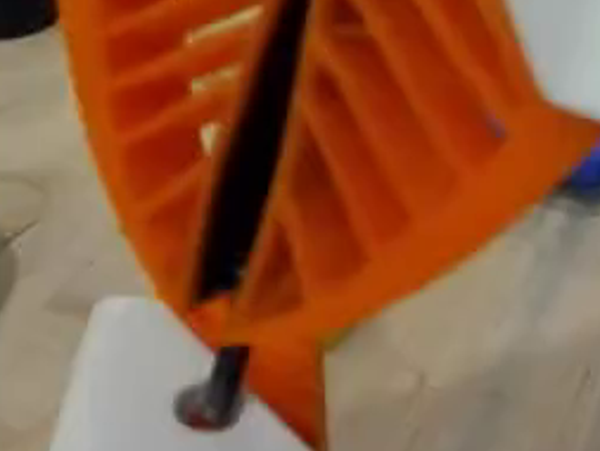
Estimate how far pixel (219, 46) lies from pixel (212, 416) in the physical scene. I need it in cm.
6.4
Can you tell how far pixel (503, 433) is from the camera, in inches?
14.0
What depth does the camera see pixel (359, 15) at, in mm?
117
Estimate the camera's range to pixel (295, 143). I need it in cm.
12.2
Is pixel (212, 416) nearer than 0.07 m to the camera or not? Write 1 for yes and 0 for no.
0
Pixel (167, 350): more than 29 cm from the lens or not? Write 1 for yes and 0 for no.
0
